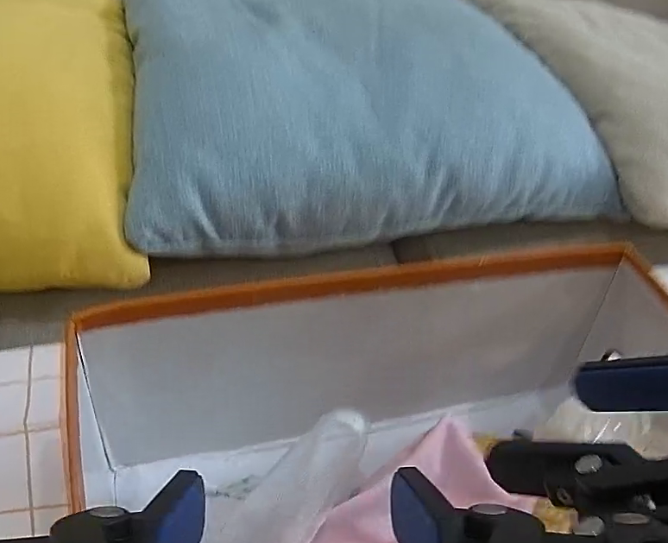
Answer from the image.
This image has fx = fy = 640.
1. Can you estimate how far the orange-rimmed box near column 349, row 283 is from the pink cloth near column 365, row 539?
4.4 in.
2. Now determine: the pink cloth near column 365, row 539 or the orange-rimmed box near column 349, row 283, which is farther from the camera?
The orange-rimmed box.
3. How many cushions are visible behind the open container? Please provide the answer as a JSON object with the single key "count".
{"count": 3}
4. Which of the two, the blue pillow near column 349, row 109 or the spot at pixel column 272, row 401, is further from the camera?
The blue pillow near column 349, row 109.
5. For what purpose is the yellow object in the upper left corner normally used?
Resting or leaning against comfortably
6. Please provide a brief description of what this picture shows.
An open box with an orange-brown rim, holding a pink cloth-like item and some translucent plastic, sits in front of yellow, blue and pale grey cushions, with dark gripper parts visible in the foreground.
